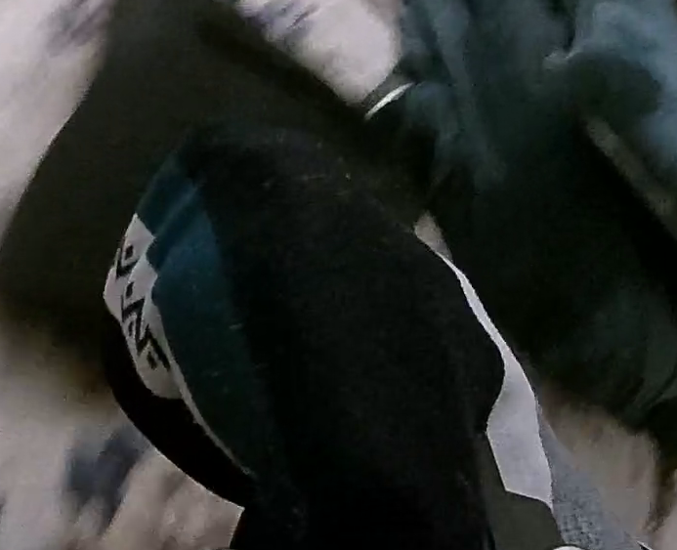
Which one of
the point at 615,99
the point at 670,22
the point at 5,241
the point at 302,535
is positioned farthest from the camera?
the point at 670,22

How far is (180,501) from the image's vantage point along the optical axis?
10.19 inches

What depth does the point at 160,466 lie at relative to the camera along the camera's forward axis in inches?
10.17

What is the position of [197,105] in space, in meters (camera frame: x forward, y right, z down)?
(0.304, -0.076, -0.089)

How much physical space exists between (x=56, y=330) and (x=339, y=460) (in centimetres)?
20.3

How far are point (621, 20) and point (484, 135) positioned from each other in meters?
0.23

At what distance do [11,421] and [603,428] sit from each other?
619mm

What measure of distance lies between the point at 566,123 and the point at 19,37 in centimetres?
41.3

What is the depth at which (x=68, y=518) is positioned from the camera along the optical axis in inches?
8.46

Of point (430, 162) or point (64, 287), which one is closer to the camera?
point (64, 287)

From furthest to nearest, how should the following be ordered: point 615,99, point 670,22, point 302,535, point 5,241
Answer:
point 670,22, point 615,99, point 5,241, point 302,535

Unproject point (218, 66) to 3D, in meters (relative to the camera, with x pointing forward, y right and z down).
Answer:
(0.322, -0.070, -0.118)

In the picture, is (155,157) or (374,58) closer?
(155,157)

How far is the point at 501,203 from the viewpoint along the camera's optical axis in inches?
19.12

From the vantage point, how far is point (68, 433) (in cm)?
23.1

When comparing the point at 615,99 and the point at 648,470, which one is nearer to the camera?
the point at 615,99

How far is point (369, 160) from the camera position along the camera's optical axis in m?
0.42

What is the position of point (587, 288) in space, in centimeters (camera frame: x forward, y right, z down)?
(46.4, 20.5, 1.1)

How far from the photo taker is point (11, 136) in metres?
0.25

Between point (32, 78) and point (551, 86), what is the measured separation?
1.319 feet

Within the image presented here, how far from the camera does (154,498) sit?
25.0 centimetres

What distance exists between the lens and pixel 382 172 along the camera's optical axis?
0.43 m

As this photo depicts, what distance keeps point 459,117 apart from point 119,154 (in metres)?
0.34
